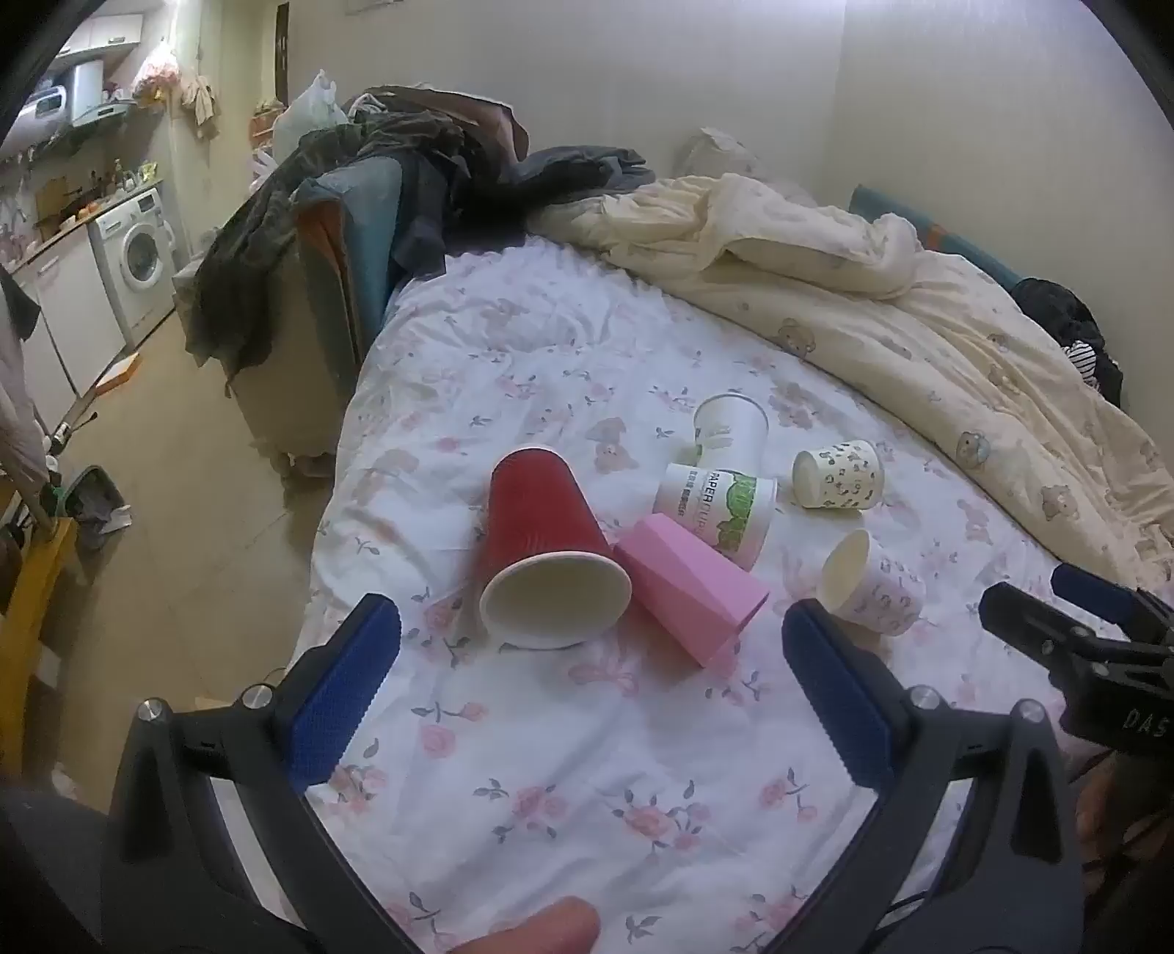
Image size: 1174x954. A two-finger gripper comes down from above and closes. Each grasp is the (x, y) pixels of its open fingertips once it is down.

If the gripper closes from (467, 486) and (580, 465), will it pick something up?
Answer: No

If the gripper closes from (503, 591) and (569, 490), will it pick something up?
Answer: No

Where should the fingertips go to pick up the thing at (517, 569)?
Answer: [[470, 528], [606, 519]]

